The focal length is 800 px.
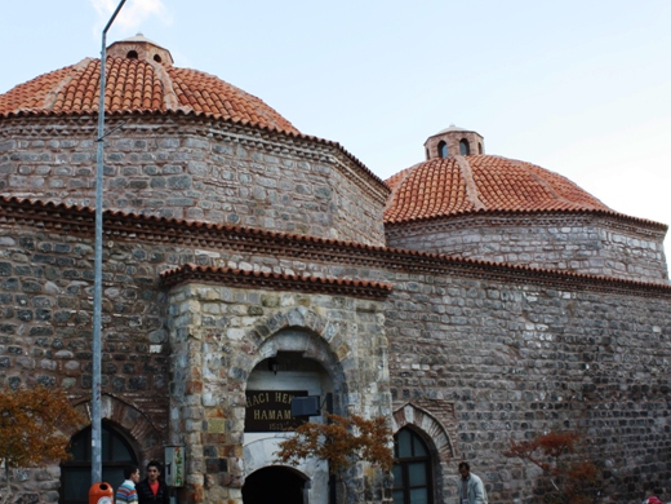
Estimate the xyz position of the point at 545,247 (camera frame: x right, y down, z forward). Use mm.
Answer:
(4802, -105, 18544)

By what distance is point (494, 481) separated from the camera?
1274cm

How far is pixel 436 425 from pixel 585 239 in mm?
8254

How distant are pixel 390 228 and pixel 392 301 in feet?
23.0

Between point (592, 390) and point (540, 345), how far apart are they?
4.85ft

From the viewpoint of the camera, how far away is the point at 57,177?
1208 centimetres

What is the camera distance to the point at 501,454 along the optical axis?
1293 centimetres

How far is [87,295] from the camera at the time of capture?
952 cm

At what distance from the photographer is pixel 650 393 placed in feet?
51.3

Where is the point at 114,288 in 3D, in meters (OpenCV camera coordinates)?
(-2.72, 0.45, 9.72)

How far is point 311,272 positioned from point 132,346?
3.00m

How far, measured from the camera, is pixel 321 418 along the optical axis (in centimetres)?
1033

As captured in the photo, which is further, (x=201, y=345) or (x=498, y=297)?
(x=498, y=297)

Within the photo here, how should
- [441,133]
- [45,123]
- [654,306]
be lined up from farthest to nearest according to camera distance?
[441,133], [654,306], [45,123]

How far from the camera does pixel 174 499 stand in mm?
9161

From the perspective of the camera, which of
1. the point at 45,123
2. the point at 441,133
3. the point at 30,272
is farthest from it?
the point at 441,133

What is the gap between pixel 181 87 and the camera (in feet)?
46.1

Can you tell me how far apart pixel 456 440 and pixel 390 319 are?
2137mm

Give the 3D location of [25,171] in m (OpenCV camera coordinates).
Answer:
(-4.72, -1.23, 11.99)

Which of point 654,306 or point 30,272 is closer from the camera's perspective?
point 30,272

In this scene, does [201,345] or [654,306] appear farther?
[654,306]

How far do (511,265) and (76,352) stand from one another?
763cm

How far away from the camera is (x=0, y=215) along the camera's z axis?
9.07m
